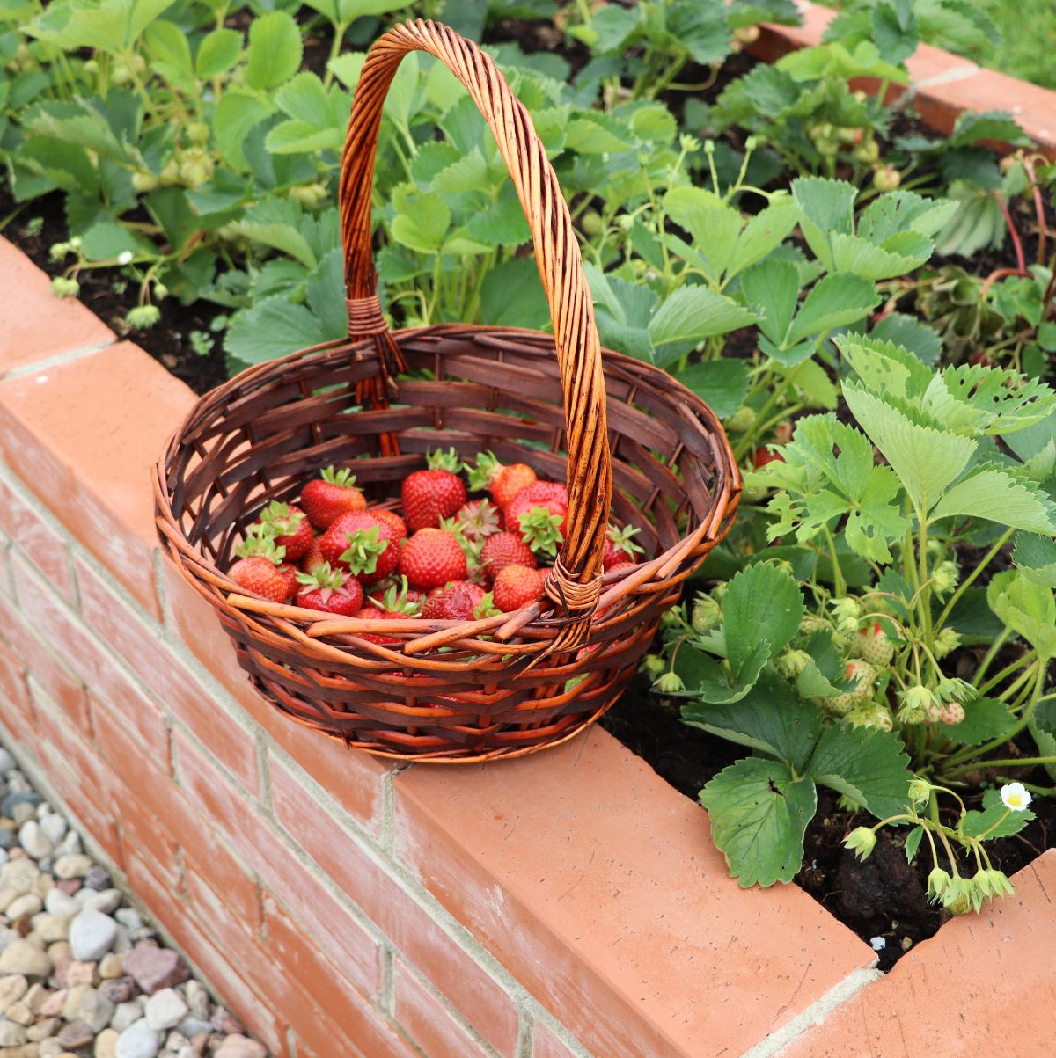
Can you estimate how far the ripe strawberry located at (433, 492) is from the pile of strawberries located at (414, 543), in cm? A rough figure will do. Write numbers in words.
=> Six centimetres.
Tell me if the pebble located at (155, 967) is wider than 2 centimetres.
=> Yes.
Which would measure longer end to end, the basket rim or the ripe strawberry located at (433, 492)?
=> The basket rim.
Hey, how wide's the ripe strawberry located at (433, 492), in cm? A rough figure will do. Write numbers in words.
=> Three centimetres.
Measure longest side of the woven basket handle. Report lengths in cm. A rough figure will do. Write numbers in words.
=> Twenty-seven centimetres.
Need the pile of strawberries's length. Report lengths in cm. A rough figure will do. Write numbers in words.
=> Twenty-one centimetres.
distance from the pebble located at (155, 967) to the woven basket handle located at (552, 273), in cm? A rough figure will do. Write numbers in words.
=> Seventy-one centimetres.
